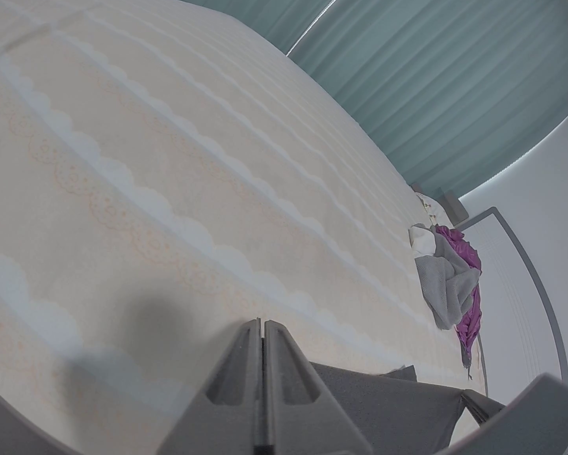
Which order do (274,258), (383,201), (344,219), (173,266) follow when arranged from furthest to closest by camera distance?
(383,201) > (344,219) > (274,258) > (173,266)

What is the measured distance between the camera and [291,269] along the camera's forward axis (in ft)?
0.475

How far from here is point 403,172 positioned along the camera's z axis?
148.3 cm

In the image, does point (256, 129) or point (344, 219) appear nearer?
point (256, 129)

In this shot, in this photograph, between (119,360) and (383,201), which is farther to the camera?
(383,201)

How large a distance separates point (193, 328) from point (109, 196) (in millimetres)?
79

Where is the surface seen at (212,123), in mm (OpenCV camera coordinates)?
(-64, -94, 165)

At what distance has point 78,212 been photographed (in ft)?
0.221

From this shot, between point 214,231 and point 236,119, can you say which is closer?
point 214,231

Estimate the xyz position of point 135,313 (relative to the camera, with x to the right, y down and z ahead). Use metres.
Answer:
(-0.062, 0.037, 0.070)

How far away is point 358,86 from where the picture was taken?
3.734ft

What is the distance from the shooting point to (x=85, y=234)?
6.7 centimetres

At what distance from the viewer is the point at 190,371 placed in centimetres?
7.3

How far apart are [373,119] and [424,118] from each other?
0.363 m

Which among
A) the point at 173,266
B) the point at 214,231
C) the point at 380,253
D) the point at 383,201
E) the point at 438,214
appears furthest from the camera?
the point at 438,214

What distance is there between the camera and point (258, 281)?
121 millimetres

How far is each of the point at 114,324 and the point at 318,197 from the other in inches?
8.22

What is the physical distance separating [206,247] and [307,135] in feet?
0.878

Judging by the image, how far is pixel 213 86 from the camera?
20.0 centimetres

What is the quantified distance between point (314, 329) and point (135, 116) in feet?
0.649

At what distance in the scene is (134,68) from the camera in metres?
0.129

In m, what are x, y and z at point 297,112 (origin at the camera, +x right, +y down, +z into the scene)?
(0.028, -0.213, 0.348)

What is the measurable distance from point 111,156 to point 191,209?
0.059 meters
